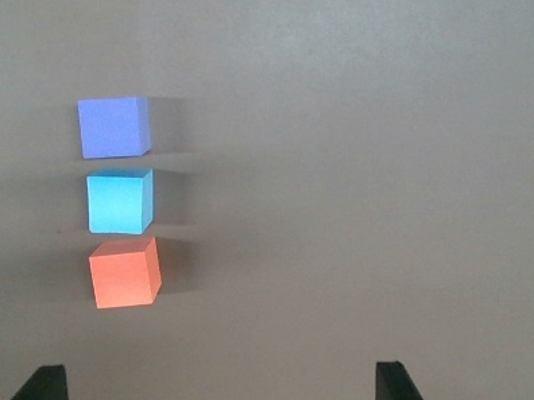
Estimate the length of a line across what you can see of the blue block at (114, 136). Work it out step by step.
True size ~ 5.9 cm
Opposite edges: (113, 99), (116, 157)
Size in pixels = sqrt((116 - 113)**2 + (157 - 99)**2) = 58 px
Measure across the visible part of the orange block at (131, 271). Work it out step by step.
True size ~ 7.1 cm
Opposite edges: (92, 277), (158, 268)
Size in pixels = sqrt((158 - 92)**2 + (277 - 268)**2) = 67 px
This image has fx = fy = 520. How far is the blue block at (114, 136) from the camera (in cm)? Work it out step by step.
Depth = focal length * true size / size in pixels = 520 * 5.9 / 58 = 52.9 cm
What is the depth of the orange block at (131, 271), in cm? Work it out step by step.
Depth = focal length * true size / size in pixels = 520 * 7.1 / 67 = 55.1 cm
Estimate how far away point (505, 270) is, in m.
0.63
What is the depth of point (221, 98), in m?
0.59
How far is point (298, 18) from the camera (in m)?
0.57
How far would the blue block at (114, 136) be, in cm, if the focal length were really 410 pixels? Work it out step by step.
Depth = focal length * true size / size in pixels = 410 * 5.9 / 58 = 41.7 cm
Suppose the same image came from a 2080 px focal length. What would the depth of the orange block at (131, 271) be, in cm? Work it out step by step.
Depth = focal length * true size / size in pixels = 2080 * 7.1 / 67 = 220.4 cm
